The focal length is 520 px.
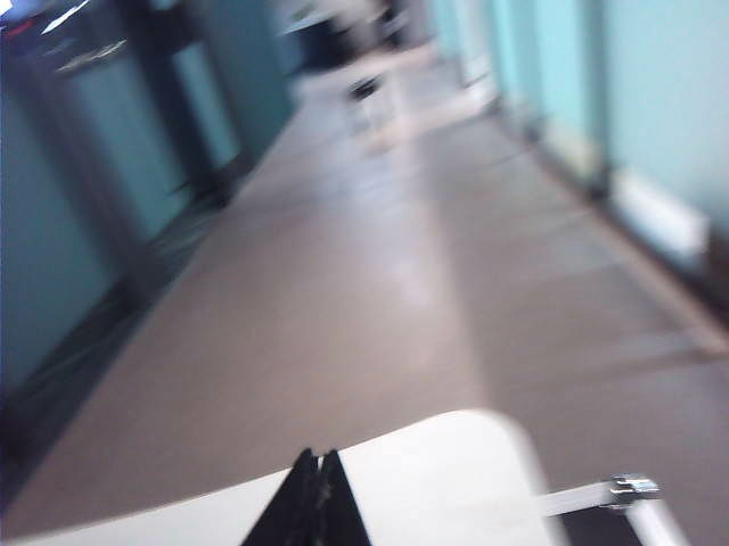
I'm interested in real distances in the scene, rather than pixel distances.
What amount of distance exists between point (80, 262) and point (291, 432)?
4.359 feet

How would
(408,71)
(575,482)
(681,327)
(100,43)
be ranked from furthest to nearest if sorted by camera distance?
(408,71), (100,43), (681,327), (575,482)

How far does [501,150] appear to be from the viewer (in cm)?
343.8

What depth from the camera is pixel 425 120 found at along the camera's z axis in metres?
4.734

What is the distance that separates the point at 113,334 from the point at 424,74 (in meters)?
4.994

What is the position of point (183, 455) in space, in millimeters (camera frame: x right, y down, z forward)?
(-588, 580, 1635)

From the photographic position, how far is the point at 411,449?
1.363 ft

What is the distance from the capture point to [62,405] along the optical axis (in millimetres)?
2003

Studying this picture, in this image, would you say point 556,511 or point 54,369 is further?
point 54,369

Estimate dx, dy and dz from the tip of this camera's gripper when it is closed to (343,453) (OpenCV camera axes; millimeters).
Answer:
(-14, 114, 336)

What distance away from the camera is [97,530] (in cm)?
42.7

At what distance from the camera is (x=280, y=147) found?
17.172ft

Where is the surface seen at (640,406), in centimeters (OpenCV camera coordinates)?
(69.4, 34.9, 134.0)

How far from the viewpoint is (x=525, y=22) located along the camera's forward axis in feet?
8.833

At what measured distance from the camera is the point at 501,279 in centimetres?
205.8

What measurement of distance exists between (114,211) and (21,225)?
606mm

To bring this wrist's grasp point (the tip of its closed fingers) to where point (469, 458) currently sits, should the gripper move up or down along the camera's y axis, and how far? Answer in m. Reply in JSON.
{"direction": "down", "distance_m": 0.105}

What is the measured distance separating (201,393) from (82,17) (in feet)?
6.709

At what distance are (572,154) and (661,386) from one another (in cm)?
153.3

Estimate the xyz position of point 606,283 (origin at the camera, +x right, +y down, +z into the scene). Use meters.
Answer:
(0.840, 0.044, 1.856)

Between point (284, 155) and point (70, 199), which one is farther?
point (284, 155)

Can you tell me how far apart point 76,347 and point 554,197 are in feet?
7.540

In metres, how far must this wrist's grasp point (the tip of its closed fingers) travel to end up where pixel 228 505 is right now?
0.370

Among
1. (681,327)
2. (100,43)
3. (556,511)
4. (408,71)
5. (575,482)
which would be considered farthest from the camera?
(408,71)

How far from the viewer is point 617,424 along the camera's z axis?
4.299 ft

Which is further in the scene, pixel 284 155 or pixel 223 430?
pixel 284 155

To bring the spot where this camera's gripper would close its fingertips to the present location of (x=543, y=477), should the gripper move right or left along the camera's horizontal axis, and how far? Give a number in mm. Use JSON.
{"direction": "right", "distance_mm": 417}
